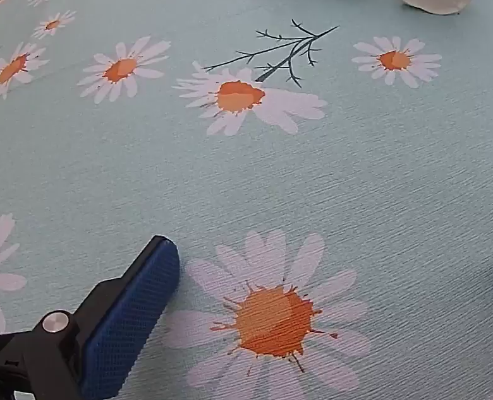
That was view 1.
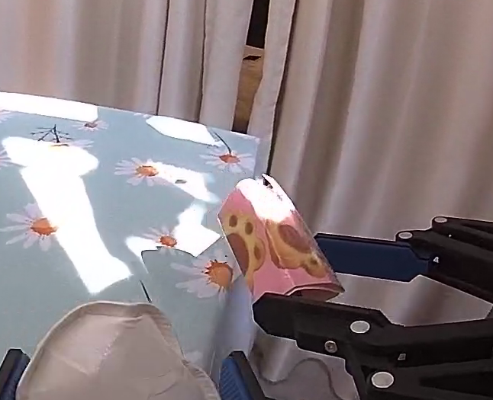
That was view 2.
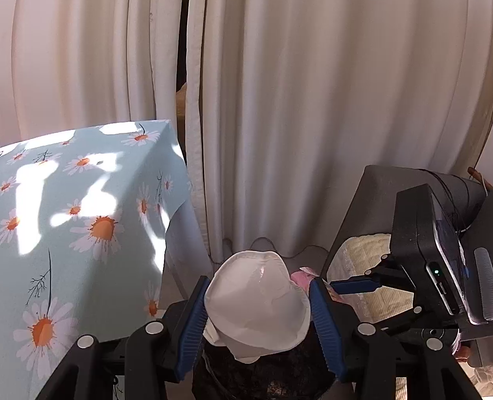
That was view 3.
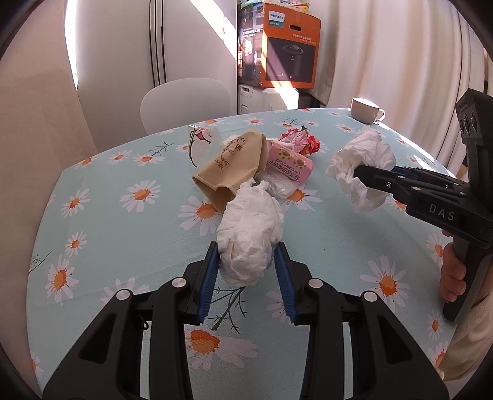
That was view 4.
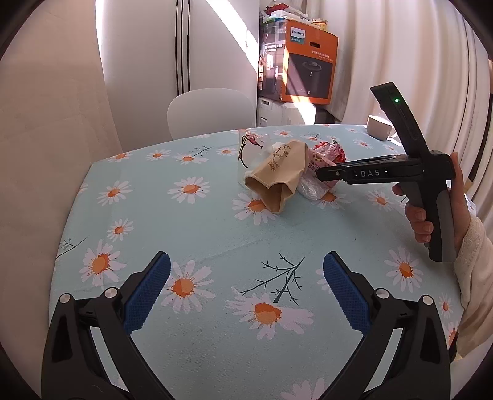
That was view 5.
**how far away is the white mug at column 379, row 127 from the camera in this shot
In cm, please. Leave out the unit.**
49.5

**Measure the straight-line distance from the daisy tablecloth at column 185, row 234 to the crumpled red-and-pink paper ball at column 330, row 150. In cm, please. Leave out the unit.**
26.5

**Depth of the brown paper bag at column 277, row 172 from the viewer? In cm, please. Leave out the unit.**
20.9

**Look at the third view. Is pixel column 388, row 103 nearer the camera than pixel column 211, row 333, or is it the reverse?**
pixel column 211, row 333

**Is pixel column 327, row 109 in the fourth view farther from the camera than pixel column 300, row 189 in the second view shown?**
No.

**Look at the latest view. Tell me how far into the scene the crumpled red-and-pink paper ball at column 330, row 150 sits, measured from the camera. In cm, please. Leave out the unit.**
29.8

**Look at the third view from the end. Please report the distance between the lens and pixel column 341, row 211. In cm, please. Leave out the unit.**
98.8

